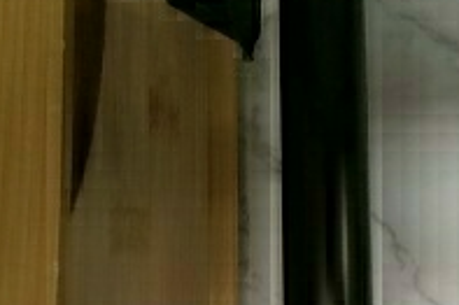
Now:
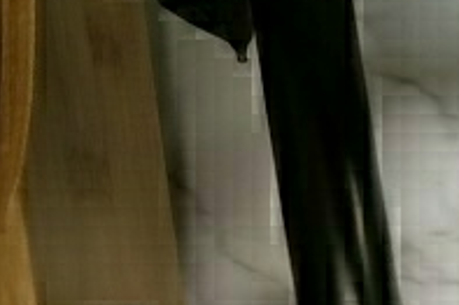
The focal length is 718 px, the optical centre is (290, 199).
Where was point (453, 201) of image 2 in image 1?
out of view
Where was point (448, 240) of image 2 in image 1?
out of view
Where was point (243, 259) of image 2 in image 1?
[436, 297]
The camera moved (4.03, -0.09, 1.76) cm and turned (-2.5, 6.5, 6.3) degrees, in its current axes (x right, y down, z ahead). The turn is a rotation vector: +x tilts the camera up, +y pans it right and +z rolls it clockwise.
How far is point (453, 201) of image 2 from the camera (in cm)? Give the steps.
In image 1: out of view, so can't triangulate
Estimated depth ≈ 22.9 cm
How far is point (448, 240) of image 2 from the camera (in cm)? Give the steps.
In image 1: out of view, so can't triangulate
Estimated depth ≈ 22.9 cm
